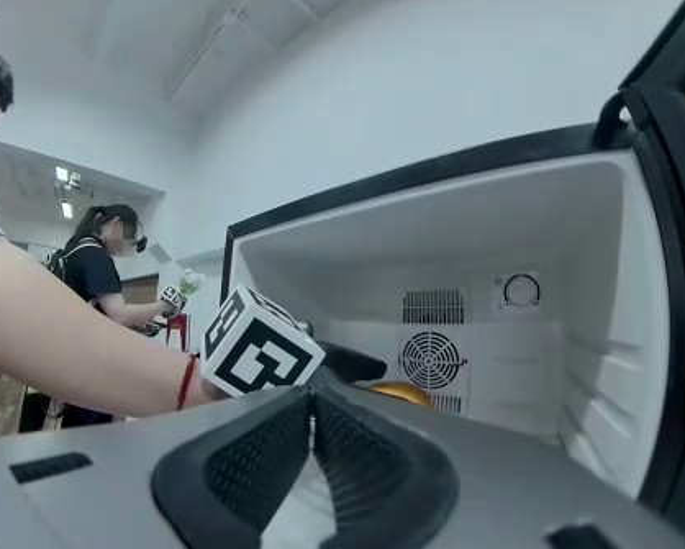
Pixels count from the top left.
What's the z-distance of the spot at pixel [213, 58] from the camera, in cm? 150.3 centimetres
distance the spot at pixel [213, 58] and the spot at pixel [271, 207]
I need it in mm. 1644 millimetres
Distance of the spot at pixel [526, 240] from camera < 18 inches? yes
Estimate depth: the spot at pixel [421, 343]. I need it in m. 0.362 metres
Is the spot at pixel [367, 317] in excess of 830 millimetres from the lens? no
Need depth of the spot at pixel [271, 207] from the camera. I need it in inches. 49.7 inches
